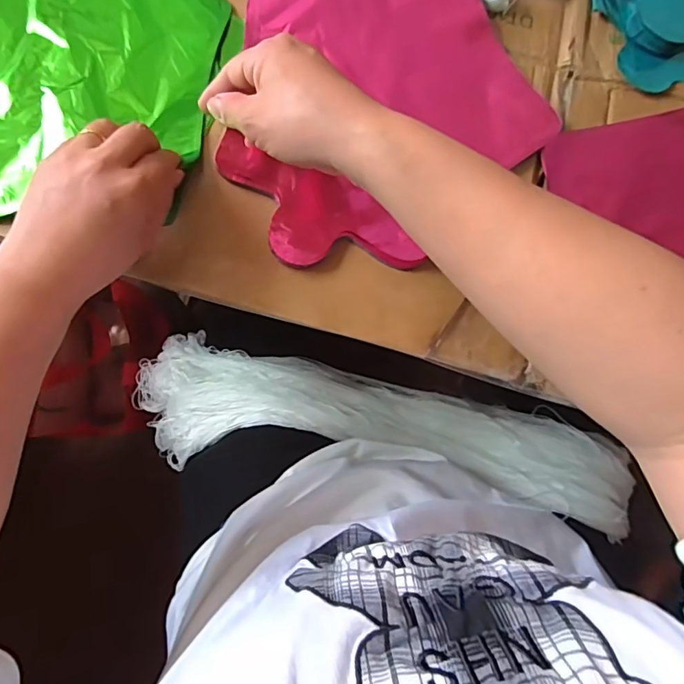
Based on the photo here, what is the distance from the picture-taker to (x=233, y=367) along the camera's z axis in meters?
0.51

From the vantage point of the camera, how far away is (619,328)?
0.23 m

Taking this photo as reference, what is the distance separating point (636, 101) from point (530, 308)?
0.26m

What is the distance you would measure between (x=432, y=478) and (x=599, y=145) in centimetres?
29.2

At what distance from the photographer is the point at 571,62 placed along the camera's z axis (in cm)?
39.2

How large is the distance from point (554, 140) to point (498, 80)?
6.1 cm

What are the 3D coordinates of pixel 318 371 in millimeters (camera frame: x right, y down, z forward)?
(-30, 25, 546)

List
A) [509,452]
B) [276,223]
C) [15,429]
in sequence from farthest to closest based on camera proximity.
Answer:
1. [509,452]
2. [276,223]
3. [15,429]

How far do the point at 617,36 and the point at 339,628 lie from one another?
453 mm

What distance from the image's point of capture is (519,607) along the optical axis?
0.23m

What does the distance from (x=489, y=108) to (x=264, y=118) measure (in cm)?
19.4

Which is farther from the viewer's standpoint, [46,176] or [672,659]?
[46,176]

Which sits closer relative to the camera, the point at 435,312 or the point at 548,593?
the point at 548,593

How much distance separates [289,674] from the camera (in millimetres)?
204

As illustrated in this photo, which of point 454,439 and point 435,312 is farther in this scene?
point 454,439

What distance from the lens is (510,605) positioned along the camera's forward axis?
0.23m

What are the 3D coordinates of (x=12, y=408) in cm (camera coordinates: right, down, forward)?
(-17.7, 3.4, 25.4)

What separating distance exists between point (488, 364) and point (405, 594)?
6.39 inches

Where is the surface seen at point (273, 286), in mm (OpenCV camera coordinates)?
(-49, -40, 335)

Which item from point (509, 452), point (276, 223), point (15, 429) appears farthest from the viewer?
point (509, 452)

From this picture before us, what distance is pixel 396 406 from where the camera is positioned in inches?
22.23

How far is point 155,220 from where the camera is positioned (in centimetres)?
29.1

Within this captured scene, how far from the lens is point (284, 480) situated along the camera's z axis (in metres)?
0.45
